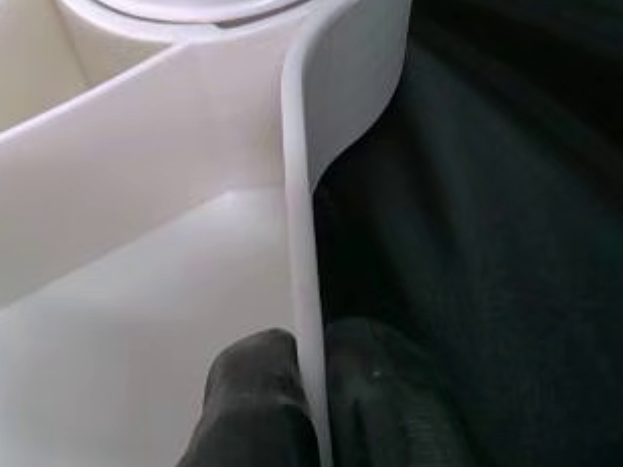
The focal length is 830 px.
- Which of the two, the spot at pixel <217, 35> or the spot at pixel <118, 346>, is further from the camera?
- the spot at pixel <118, 346>
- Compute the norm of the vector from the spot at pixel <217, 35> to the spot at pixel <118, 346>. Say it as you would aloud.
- six centimetres
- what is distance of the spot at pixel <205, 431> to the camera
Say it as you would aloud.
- seven centimetres
